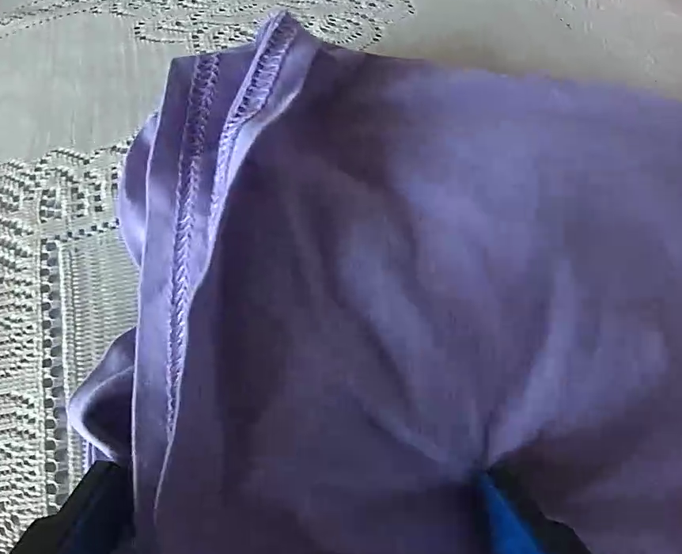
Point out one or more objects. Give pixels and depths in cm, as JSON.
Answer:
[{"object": "purple garment", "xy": [456, 294], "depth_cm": 10.9}]

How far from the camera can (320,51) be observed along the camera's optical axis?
125 mm

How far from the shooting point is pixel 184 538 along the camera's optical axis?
78 mm

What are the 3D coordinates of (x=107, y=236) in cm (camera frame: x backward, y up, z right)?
(-13.8, 1.4, -7.2)

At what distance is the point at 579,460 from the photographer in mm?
104

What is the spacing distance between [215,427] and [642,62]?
302 mm

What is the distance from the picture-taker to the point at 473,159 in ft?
0.412

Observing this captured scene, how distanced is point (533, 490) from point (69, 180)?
17.0 cm

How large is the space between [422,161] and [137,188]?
0.074m

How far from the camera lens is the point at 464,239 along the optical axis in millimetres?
115

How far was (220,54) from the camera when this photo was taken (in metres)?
0.120

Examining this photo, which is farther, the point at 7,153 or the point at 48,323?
the point at 7,153

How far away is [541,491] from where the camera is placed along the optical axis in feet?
0.332

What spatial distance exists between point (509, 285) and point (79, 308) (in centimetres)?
11.7

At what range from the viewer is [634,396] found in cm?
10.9

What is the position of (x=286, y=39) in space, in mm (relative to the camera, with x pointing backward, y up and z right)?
(-119, 64, -13)

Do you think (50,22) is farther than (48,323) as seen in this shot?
Yes

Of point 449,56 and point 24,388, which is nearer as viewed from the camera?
point 24,388
